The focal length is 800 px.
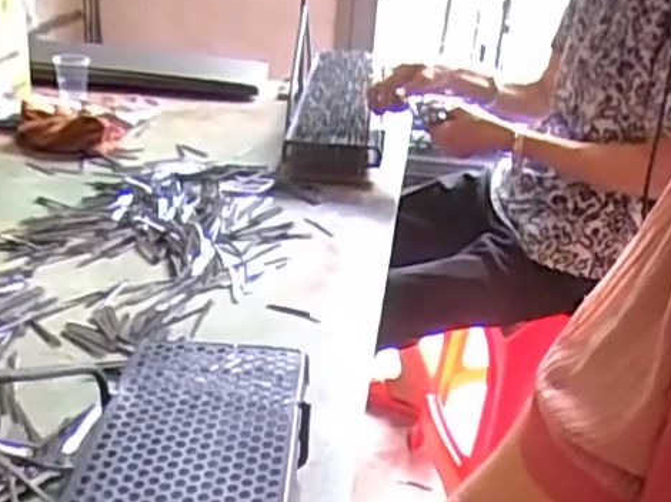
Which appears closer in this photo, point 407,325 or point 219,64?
point 407,325

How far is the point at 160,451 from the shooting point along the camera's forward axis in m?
0.570

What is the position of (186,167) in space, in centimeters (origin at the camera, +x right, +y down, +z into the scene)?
(-24.6, -13.8, 132.3)

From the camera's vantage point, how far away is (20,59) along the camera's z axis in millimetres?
1694

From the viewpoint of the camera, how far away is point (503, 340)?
1272 mm

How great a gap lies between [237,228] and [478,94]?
573 mm

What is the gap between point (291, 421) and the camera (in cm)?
60.8

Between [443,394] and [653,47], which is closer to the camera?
[653,47]

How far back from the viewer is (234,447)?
22.86 inches

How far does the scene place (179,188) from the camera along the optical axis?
1214mm

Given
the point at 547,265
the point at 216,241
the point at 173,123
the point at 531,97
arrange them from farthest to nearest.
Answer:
the point at 173,123 > the point at 531,97 > the point at 547,265 > the point at 216,241

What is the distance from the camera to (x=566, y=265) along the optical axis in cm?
115.6

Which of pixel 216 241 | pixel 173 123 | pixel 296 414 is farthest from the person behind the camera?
pixel 173 123

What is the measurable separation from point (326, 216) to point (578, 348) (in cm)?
84.7

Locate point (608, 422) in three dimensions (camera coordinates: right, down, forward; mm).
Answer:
(99, 63, 293)

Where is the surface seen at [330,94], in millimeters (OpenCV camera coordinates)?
(-9, -288, 1481)

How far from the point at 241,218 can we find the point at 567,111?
53.4 cm

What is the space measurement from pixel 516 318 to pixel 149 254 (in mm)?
554

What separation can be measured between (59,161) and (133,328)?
1.837 feet

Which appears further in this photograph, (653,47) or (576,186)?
(576,186)

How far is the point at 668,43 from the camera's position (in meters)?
1.047

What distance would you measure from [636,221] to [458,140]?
27.6cm

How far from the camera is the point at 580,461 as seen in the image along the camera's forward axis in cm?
30.4
